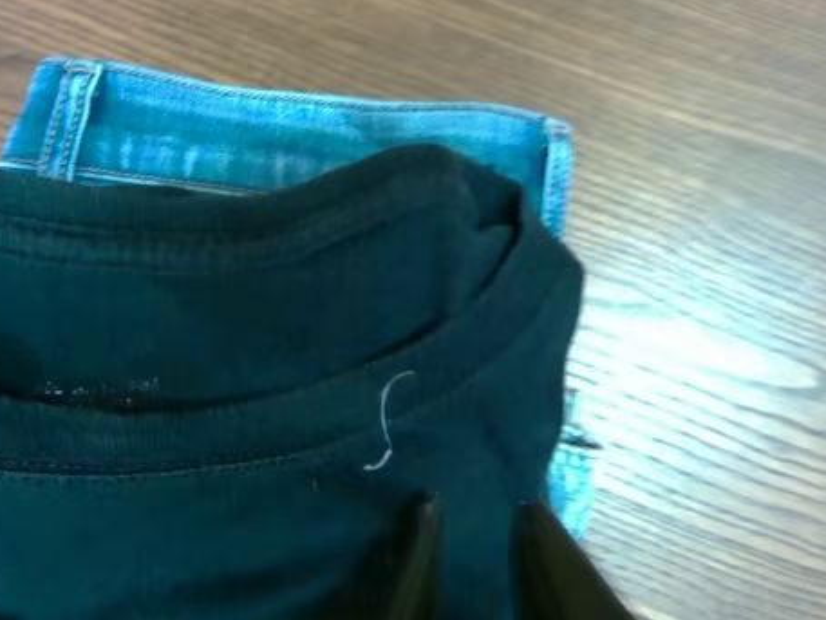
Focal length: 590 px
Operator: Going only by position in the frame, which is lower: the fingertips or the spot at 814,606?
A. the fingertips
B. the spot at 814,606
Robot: B
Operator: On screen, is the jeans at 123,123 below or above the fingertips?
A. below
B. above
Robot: B
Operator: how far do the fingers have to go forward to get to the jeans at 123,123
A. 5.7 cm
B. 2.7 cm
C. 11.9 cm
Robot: C
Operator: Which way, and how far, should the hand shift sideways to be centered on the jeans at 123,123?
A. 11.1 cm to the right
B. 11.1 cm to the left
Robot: B
